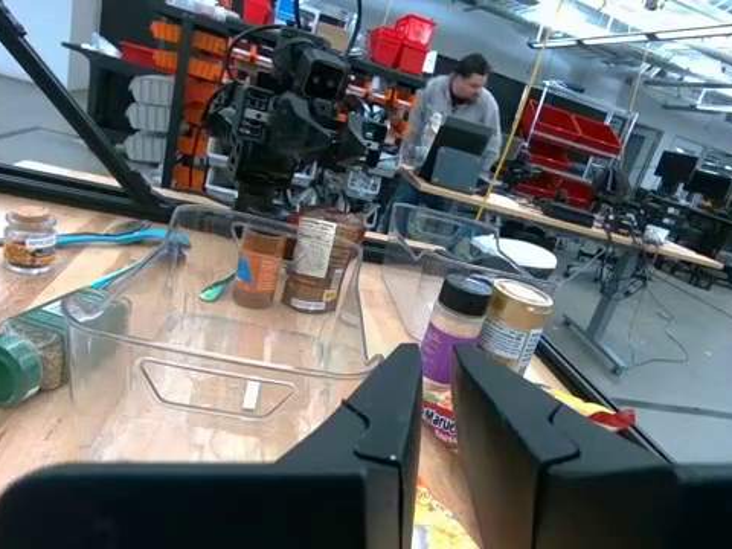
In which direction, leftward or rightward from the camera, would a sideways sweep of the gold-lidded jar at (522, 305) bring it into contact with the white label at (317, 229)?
leftward
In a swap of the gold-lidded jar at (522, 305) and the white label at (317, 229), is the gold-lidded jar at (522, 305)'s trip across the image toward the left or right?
left
